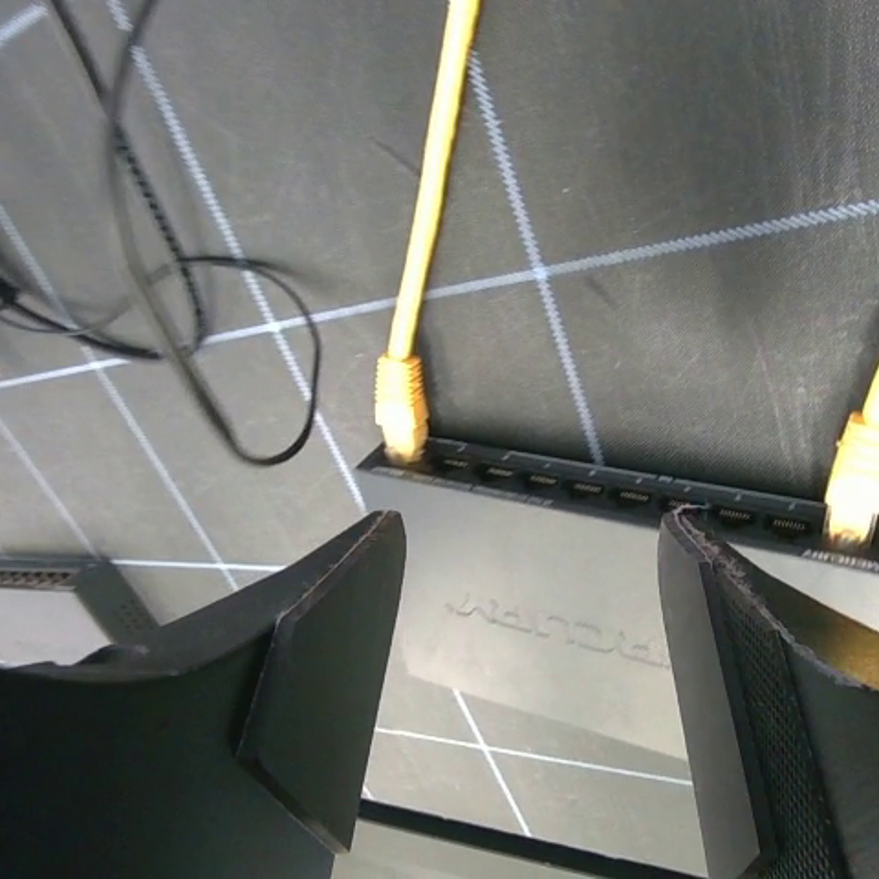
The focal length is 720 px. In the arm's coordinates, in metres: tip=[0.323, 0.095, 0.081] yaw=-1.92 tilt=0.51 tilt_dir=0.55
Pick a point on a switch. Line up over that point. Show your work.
Switch: at (557, 632)
Where the gripper would land: (628, 386)
Gap right in the picture ~ -0.011 m
Gap up in the picture ~ -0.082 m
Picture right, in the arm's axes = (cos(yaw), sin(yaw)) = (cos(-1.92), sin(-1.92)) = (-0.342, -0.940)
Picture up, in the arm's axes = (-sin(yaw), cos(yaw)) = (0.940, -0.342)
Move = gap right * picture right + gap up * picture up = -0.011 * (-0.342, -0.940) + (-0.082) * (0.940, -0.342) = (-0.073, 0.038) m
New position = tip + move = (0.323, 0.095) + (-0.073, 0.038) = (0.250, 0.133) m
Distance to move = sqrt((-0.073)**2 + 0.038**2) = 0.082 m
Lined up before the move (within 0.02 m)? 0.082 >= 0.02, so no
